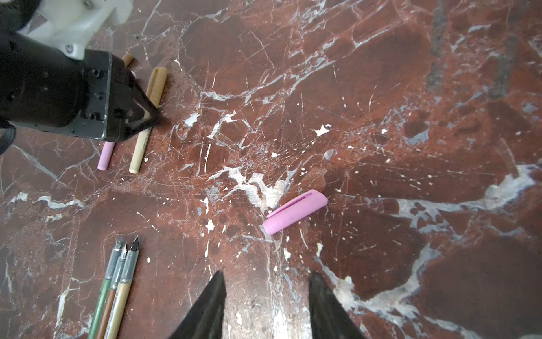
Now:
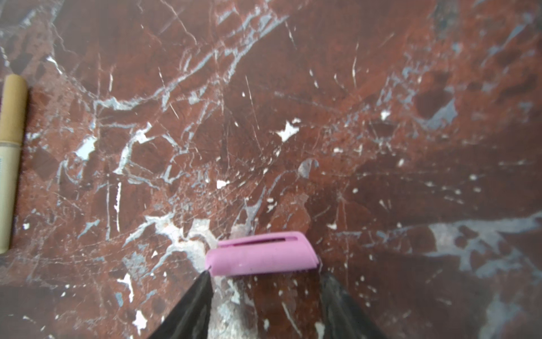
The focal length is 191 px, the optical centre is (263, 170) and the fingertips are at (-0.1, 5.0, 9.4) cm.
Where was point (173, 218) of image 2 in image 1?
[240, 169]
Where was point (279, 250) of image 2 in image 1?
[306, 203]
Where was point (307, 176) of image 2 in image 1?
[328, 159]
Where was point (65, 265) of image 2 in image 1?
[167, 187]
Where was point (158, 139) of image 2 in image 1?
[239, 122]
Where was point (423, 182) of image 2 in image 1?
[399, 174]
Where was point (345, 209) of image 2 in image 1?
[348, 182]
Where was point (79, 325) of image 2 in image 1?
[171, 222]
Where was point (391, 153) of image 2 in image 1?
[383, 154]
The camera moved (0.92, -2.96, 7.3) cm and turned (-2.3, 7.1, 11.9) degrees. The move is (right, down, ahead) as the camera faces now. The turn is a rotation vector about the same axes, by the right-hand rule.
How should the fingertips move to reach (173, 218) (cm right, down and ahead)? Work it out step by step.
Match in image 1: (240, 169)
Lens distortion: small
With the camera's turn undone = (240, 169) rotated by (2.3, -7.1, -11.9) degrees = (215, 169)
Parallax in y = 169 − 218 = -49 px
Pixels from centre = 169 − 170 = -1 px
Depth = (focal length × move down − pixels from centre × move ahead) / parallax = (191 × (-2.96) − (-1) × 7.3) / (-49) = (-565.36 − (-7.3)) / (-49) = -558.06 / (-49) = 11.4 cm
Right of the camera ≈ -5.4 cm
Down from the camera ≈ 2.6 cm
From the fingertips = (right, down, depth) − fingertips = (-5.4, 2.6, 11.4) − (-0.1, 5.0, 9.4) = (-5.3, -2.4, 2.0) cm
Between the fingers? no
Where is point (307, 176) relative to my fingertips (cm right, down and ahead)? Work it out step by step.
Match in image 1: (328, 159)
Lens distortion: small
With the camera's turn undone = (328, 159) rotated by (2.3, -7.1, -11.9) degrees = (299, 141)
Parallax in y = 141 − 176 = -35 px
Pixels from centre = 141 − 170 = -29 px
Depth = (focal length × move down − pixels from centre × move ahead) / parallax = (191 × (-2.96) − (-29) × 7.3) / (-35) = (-565.36 − (-211.7)) / (-35) = -353.66 / (-35) = 10.1 cm
Right of the camera = (x − centre x) × depth / focal length = (307 − 263) × 10.1 / 191 = 2.3 cm
Down from the camera = (y − centre y) × depth / focal length = (176 − 170) × 10.1 / 191 = 0.3 cm
From the fingertips = (right, down, depth) − fingertips = (2.3, 0.3, 10.1) − (-0.1, 5.0, 9.4) = (2.4, -4.7, 0.7) cm
Between the fingers? no
